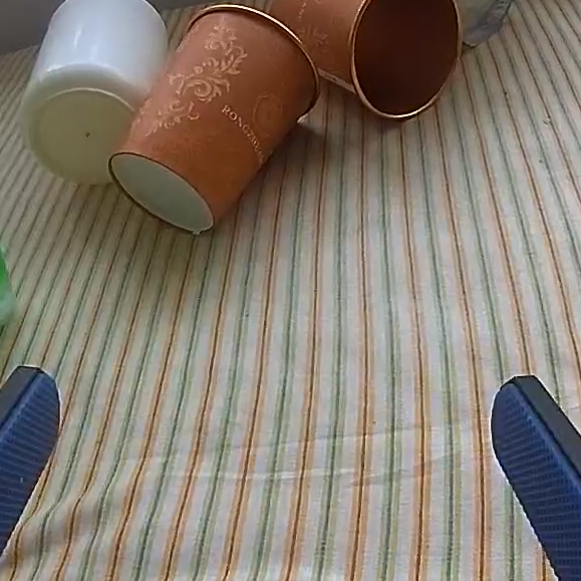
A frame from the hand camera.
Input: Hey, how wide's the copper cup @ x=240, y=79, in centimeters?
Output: 5.8 cm.
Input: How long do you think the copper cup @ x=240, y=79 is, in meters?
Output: 0.101 m.
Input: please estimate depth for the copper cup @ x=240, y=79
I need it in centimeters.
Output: 25.6 cm.
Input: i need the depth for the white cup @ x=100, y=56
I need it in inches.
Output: 11.1 in.
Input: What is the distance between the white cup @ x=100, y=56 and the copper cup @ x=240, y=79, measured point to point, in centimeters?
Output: 7.5 cm.
